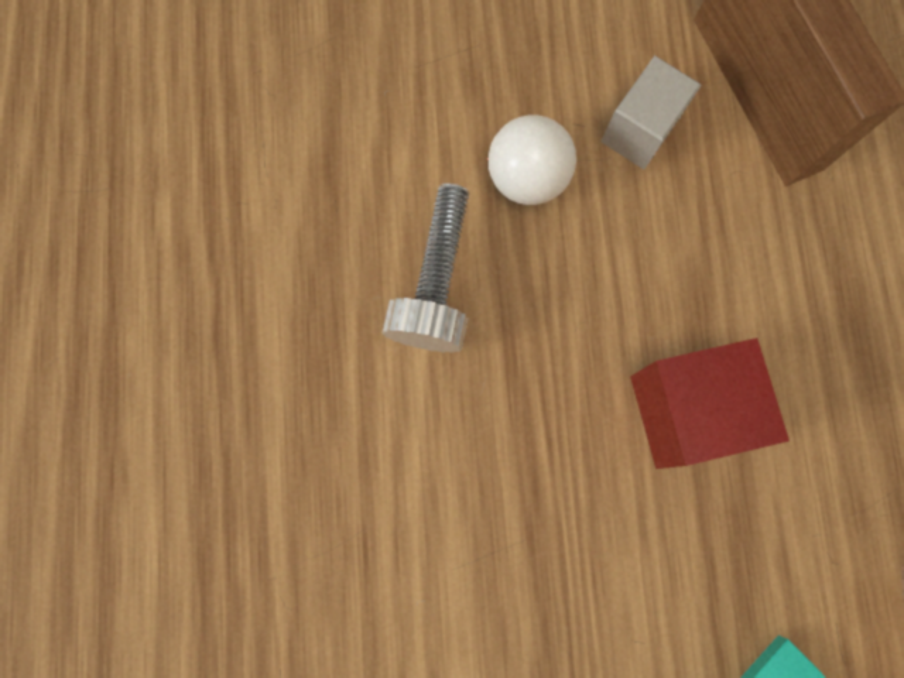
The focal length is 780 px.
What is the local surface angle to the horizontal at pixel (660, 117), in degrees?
0

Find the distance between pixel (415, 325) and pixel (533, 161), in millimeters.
94

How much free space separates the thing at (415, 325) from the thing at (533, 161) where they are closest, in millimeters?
14

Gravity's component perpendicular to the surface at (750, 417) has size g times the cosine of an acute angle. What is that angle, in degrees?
0

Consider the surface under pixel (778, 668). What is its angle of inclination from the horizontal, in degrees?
0

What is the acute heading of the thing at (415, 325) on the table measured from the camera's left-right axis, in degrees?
79

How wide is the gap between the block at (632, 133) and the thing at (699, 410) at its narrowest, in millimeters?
102

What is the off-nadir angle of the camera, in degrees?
11

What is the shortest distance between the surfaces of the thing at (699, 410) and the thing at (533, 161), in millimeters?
93

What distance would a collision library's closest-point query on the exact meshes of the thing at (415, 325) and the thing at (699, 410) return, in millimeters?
84

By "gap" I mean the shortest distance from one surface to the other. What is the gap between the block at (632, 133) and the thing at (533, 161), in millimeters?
22

